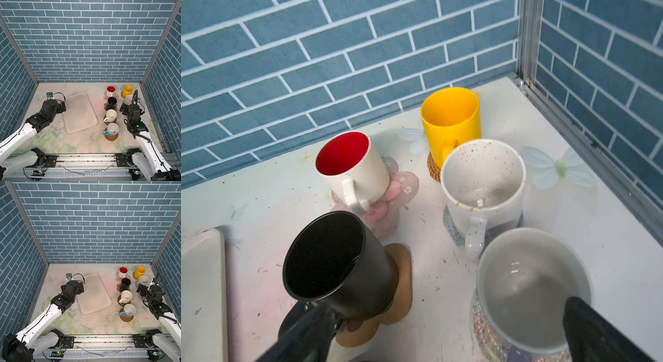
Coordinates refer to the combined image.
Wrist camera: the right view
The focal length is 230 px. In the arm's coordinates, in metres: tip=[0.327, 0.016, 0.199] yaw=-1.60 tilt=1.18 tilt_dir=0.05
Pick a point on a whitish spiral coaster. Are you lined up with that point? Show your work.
Whitish spiral coaster: pixel (482, 330)
Spot straight below the gripper: (479, 358)
Offset right in the image ≈ 0.005 m
Offset up in the image ≈ 0.022 m
Image right, in the arm's axes = (cos(yaw), sin(yaw)) = (cos(-1.60), sin(-1.60)) = (-0.029, -1.000)
Image up, in the arm's axes = (-sin(yaw), cos(yaw)) = (1.000, -0.029)
Move = offset right × image right + offset up × image up = 0.005 × (-0.029, -1.000) + 0.022 × (1.000, -0.029) = (0.022, -0.006) m
Goal = tip + move = (0.327, 0.016) + (0.022, -0.006) = (0.349, 0.010) m
Length of the move = √(0.022² + (-0.006)²) = 0.023 m
Lined up (within 0.02 m)? 0.023 ≥ 0.02, so no
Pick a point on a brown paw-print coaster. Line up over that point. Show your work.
Brown paw-print coaster: pixel (402, 286)
Spot straight below the gripper: (479, 358)
Offset right in the image ≈ -0.087 m
Offset up in the image ≈ 0.067 m
Image right, in the arm's axes = (cos(yaw), sin(yaw)) = (cos(-1.60), sin(-1.60)) = (-0.029, -1.000)
Image up, in the arm's axes = (-sin(yaw), cos(yaw)) = (1.000, -0.029)
Move = offset right × image right + offset up × image up = -0.087 × (-0.029, -1.000) + 0.067 × (1.000, -0.029) = (0.070, 0.085) m
Goal = tip + move = (0.327, 0.016) + (0.070, 0.085) = (0.397, 0.101) m
Length of the move = √(0.070² + 0.085²) = 0.110 m
Lined up before moving (within 0.02 m)? 0.110 ≥ 0.02, so no
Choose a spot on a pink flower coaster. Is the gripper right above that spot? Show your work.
Pink flower coaster: pixel (395, 189)
Spot straight below the gripper: (479, 358)
Offset right in the image ≈ -0.117 m
Offset up in the image ≈ 0.209 m
Image right, in the arm's axes = (cos(yaw), sin(yaw)) = (cos(-1.60), sin(-1.60)) = (-0.029, -1.000)
Image up, in the arm's axes = (-sin(yaw), cos(yaw)) = (1.000, -0.029)
Move = offset right × image right + offset up × image up = -0.117 × (-0.029, -1.000) + 0.209 × (1.000, -0.029) = (0.212, 0.111) m
Goal = tip + move = (0.327, 0.016) + (0.212, 0.111) = (0.539, 0.127) m
Length of the move = √(0.212² + 0.111²) = 0.239 m
Lined up (within 0.02 m)? 0.239 ≥ 0.02, so no
